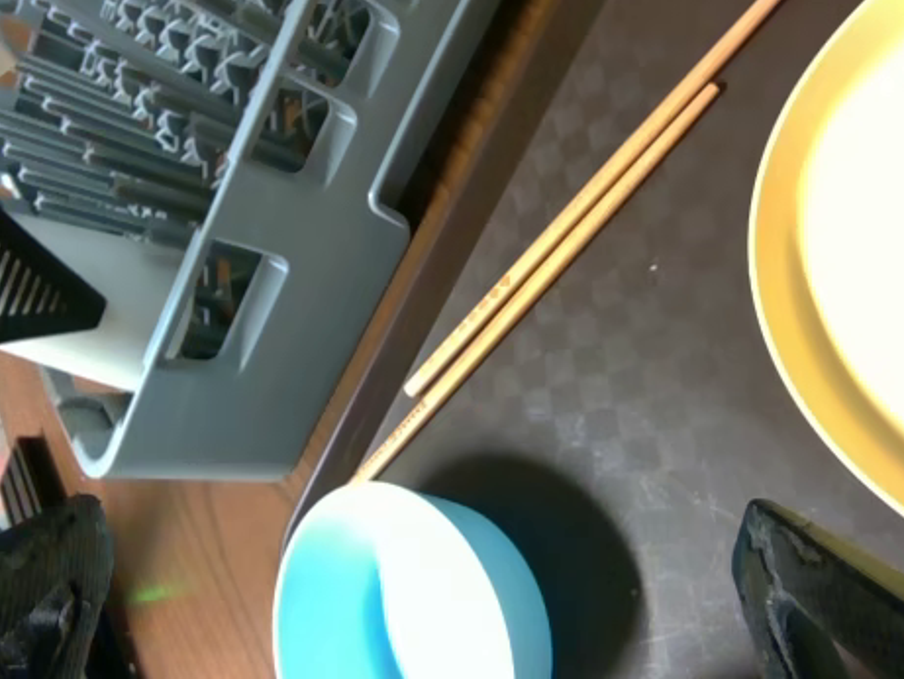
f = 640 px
With respect to the gripper tips, the lateral displacement of the yellow plate @ <901, 187> is 5.5 inches right.
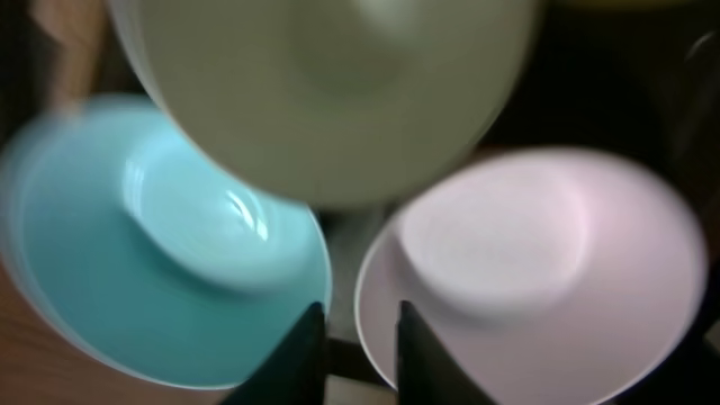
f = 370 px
With respect to the gripper tips, the lateral displacement of the blue bowl @ <188, 333> is 3.2 inches left.
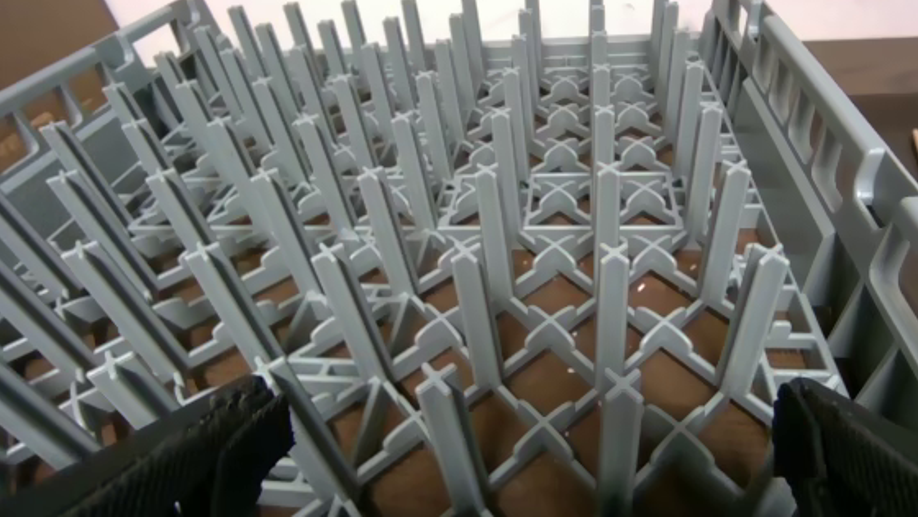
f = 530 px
With respect to the gripper tips, the lateral displacement of the grey dish rack @ <330, 178> is 4.3 inches left.
